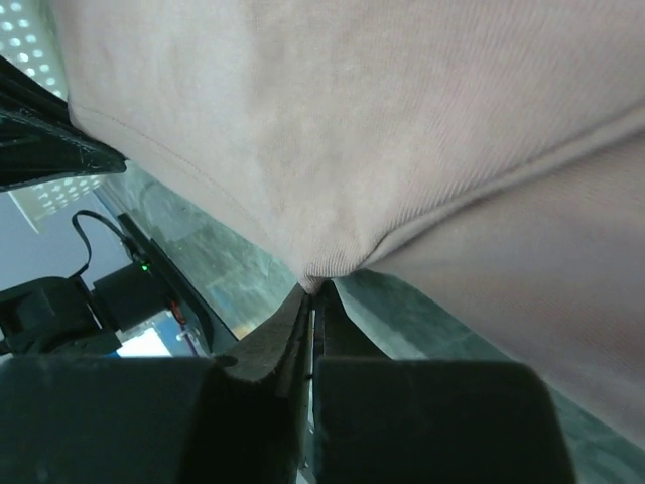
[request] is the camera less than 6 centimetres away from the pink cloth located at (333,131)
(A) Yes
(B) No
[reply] B
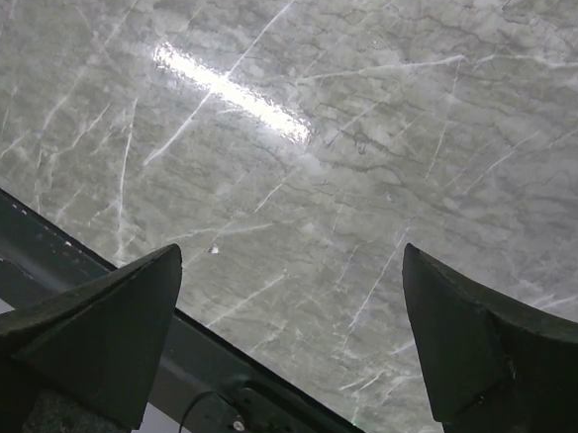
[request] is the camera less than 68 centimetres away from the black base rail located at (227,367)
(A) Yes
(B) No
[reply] A
